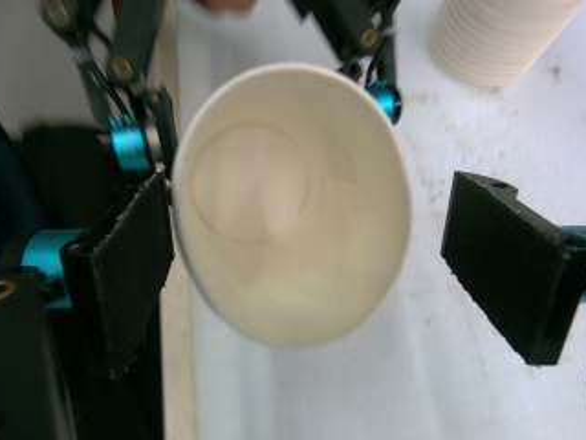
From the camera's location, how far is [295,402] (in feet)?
0.617

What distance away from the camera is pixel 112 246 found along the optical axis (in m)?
0.076

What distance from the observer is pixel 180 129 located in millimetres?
246

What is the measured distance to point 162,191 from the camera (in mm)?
105

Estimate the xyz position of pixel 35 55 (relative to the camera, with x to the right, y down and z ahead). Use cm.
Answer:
(-75.6, -48.2, 112.6)

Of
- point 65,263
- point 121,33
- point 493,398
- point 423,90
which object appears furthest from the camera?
point 423,90

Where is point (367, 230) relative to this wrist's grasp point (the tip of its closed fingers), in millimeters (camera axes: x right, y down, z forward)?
(20, -5, 19)

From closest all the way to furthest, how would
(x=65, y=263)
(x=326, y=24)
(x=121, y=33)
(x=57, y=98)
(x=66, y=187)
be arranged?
(x=65, y=263)
(x=121, y=33)
(x=326, y=24)
(x=66, y=187)
(x=57, y=98)

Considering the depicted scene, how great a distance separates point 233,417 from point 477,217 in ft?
0.474

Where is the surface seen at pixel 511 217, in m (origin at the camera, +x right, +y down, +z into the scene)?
(0.048, -0.001, 0.089)

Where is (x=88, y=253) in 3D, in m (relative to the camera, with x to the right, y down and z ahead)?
(-0.037, 0.006, 0.070)

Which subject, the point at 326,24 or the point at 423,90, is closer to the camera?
the point at 326,24

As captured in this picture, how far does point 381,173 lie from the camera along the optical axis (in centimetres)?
11.9

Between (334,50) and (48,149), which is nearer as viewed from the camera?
(334,50)

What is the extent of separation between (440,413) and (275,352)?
0.083 meters

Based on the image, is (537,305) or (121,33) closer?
(537,305)

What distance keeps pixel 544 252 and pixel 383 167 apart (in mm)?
49

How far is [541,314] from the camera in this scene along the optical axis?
0.267ft

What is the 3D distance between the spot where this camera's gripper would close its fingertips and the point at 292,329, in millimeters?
29

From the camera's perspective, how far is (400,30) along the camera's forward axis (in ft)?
0.953

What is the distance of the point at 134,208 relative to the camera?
0.287ft

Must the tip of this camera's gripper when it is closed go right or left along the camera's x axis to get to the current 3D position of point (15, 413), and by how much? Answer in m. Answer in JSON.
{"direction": "left", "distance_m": 0.037}

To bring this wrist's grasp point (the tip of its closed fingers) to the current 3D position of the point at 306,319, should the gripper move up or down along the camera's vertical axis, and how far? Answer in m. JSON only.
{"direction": "down", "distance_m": 0.024}

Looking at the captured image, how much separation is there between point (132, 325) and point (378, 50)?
128mm

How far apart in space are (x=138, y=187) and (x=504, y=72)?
0.256 m

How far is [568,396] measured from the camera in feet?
0.649

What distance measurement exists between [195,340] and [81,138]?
0.826ft
